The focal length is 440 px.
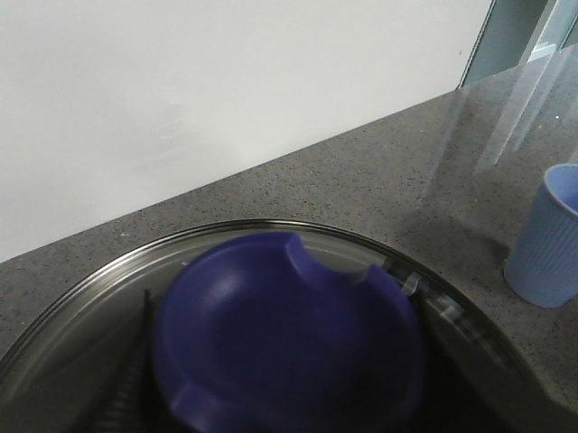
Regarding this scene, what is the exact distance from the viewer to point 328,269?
0.11 m

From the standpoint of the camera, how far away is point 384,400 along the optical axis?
0.291 ft

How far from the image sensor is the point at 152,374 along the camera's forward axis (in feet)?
0.29

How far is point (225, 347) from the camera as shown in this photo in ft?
0.31

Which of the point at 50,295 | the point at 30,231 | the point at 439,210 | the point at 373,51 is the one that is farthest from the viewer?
the point at 373,51

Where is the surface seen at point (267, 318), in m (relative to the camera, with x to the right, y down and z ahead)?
(-0.005, 0.027, 0.101)

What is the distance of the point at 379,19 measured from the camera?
49.2 cm

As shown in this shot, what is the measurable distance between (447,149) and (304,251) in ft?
1.62

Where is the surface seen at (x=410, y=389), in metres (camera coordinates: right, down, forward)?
(0.024, 0.038, 0.089)

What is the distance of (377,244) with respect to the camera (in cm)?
20.1

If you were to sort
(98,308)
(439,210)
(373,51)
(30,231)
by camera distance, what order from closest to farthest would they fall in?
(98,308)
(30,231)
(439,210)
(373,51)

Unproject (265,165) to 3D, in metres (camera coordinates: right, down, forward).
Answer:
(-0.025, -0.036, 0.479)

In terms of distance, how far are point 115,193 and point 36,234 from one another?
0.218 feet

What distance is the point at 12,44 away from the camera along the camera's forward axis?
27.2 cm

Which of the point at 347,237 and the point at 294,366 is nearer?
the point at 294,366

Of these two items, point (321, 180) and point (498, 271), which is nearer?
point (498, 271)

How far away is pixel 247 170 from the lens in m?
0.47

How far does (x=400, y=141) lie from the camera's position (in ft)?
1.82

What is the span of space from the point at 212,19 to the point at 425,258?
277mm

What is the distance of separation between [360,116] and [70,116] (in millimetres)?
362

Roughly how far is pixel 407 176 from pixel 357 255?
1.076ft

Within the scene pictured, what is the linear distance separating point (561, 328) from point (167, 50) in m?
0.39
